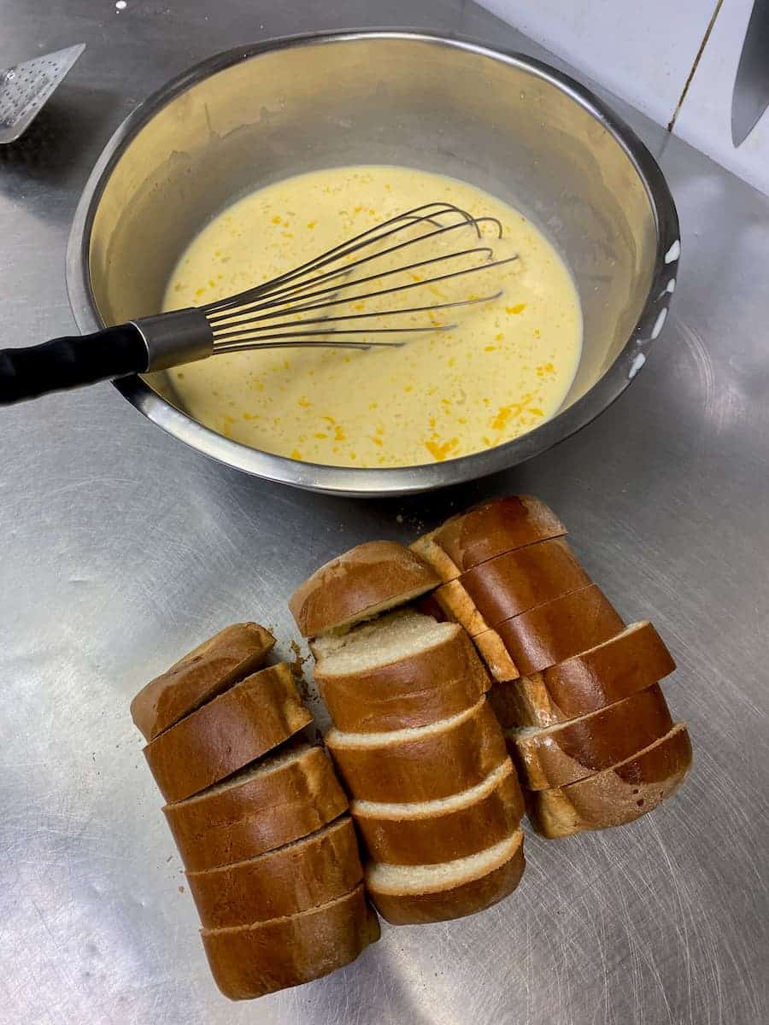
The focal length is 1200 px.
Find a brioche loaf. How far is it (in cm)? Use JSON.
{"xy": [584, 680], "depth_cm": 66.6}
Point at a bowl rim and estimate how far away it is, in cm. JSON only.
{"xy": [384, 475], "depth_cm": 65.5}
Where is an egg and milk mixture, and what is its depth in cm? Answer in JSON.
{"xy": [381, 384], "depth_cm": 79.3}
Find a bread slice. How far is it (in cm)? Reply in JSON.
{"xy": [419, 758], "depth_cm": 64.5}
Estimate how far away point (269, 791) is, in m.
0.644
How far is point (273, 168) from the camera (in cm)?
89.4
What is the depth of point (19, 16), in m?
0.974
